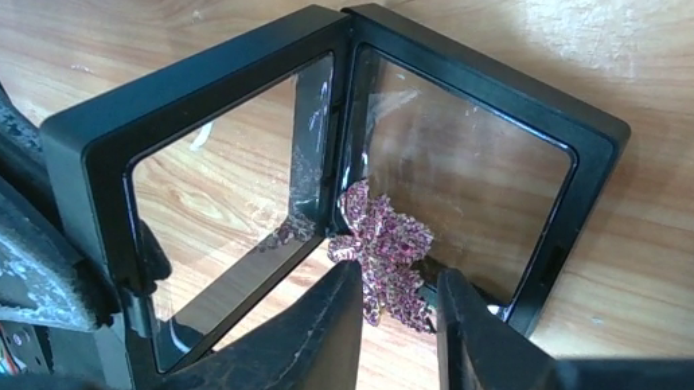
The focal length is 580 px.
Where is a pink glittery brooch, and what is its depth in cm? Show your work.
Position in the image: (389, 241)
Edges: (330, 257), (425, 254)
Size in the image = √((425 - 330)² + (257 - 254)²) = 95 px
Real size ≈ 2.8 cm
Distance from the camera = focal length × real size / size in the image = 580 × 2.8 / 95 = 17.1 cm
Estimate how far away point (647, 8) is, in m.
0.11
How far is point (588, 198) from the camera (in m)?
0.12
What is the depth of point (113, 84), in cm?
22.5
